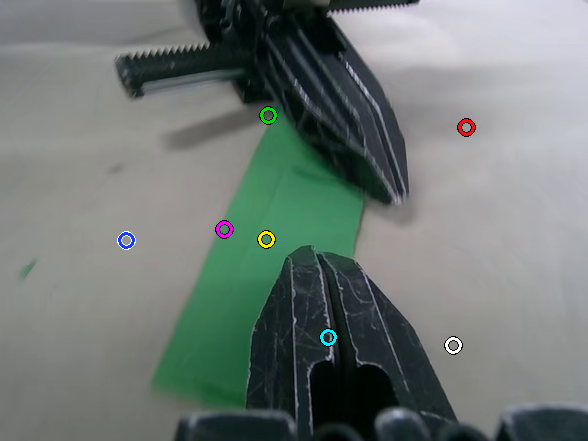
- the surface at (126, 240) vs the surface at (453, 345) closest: surface at (453, 345)
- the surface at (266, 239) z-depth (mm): 112
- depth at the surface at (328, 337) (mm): 61
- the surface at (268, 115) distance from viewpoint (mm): 158
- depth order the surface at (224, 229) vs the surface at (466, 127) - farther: surface at (466, 127)
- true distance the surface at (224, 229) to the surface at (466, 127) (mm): 109
